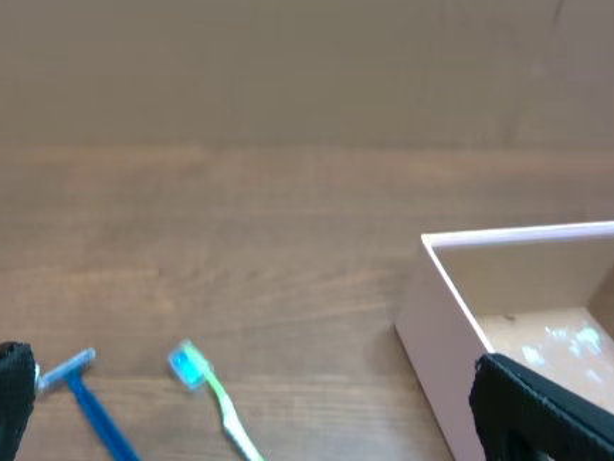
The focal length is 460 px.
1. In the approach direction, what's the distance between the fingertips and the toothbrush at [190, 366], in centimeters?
19 cm ahead.
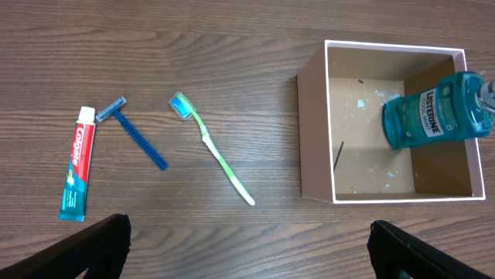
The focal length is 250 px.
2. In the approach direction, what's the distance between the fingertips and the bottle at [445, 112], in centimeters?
20 cm ahead.
